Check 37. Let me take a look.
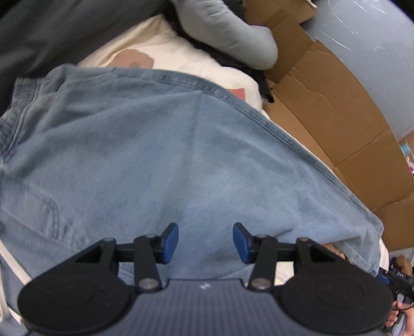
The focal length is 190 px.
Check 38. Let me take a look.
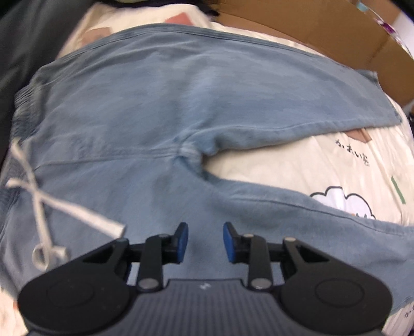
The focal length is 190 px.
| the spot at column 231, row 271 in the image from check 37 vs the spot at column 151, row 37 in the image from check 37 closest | the spot at column 231, row 271 in the image from check 37 |
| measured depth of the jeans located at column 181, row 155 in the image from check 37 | 22.3 cm |
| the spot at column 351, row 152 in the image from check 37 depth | 40.5 cm |
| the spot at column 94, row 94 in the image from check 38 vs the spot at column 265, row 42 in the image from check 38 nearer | the spot at column 94, row 94 in the image from check 38 |
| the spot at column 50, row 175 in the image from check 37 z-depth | 16.1 cm |
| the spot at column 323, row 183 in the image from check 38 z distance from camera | 20.5 cm |
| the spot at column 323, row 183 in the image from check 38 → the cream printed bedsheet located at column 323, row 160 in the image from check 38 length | 3.2 cm |
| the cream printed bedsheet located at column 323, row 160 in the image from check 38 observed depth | 21.2 cm |
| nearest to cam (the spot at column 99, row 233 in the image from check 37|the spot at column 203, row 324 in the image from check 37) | the spot at column 203, row 324 in the image from check 37 |
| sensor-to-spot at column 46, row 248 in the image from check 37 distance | 13.7 cm |
